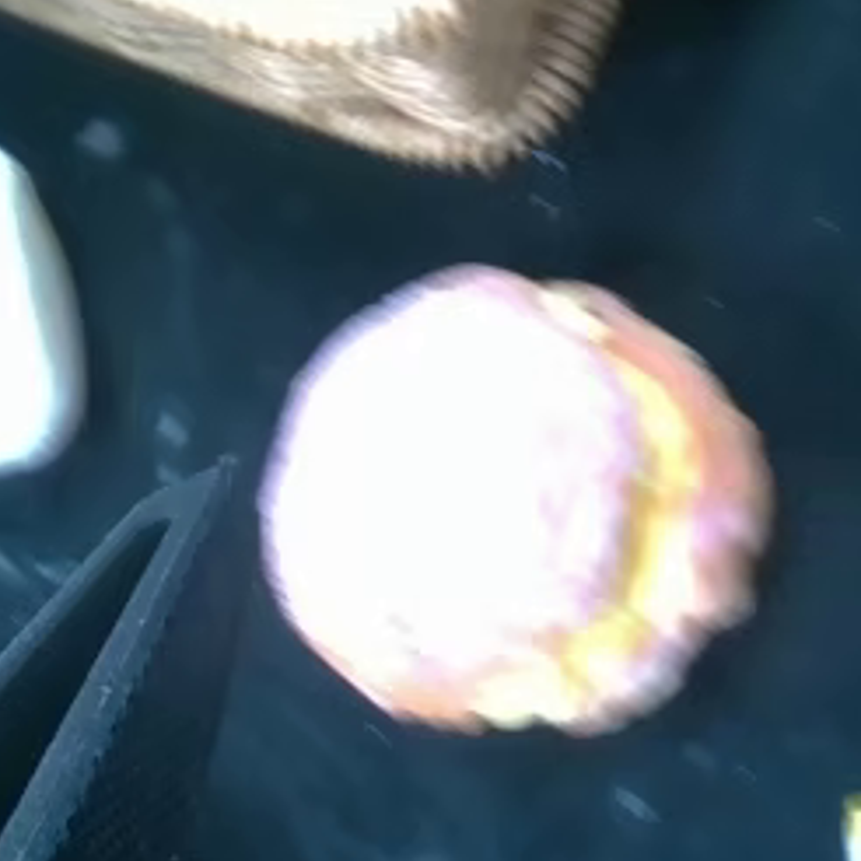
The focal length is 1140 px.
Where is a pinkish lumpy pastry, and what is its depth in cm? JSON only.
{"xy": [512, 488], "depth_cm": 15.5}
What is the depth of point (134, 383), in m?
0.222
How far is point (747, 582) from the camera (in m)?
0.208
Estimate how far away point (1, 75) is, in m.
0.221
